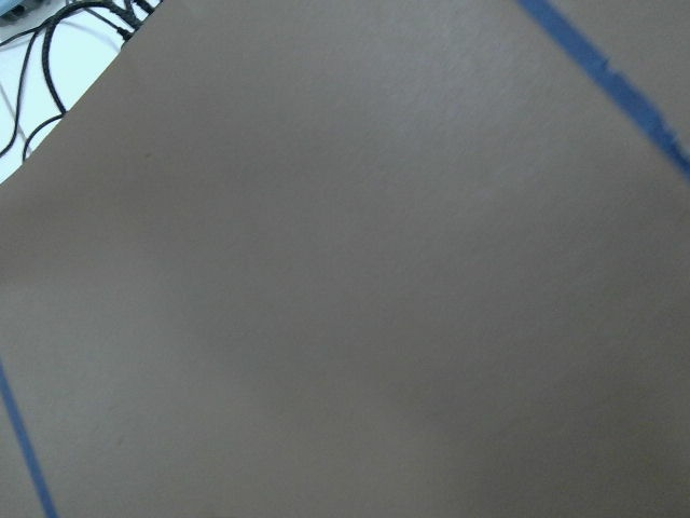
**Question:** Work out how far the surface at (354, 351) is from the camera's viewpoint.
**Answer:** approximately 24.8 centimetres

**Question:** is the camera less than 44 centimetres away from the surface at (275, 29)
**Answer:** yep

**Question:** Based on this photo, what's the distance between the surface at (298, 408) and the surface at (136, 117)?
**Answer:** approximately 21.6 centimetres

